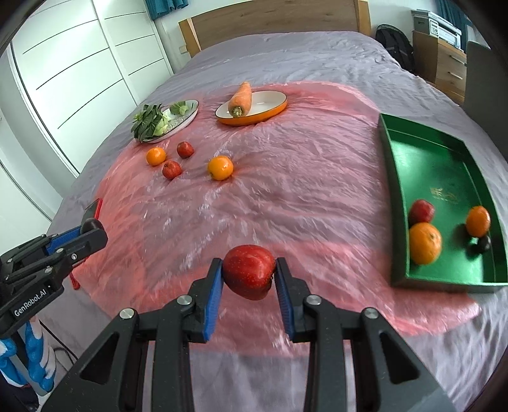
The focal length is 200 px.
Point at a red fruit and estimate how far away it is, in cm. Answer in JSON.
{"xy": [247, 265], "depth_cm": 10.1}
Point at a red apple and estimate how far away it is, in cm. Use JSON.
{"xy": [184, 149], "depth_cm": 33.8}
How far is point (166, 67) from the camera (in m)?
1.339
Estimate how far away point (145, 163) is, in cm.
37.5
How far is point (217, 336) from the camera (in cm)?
15.4
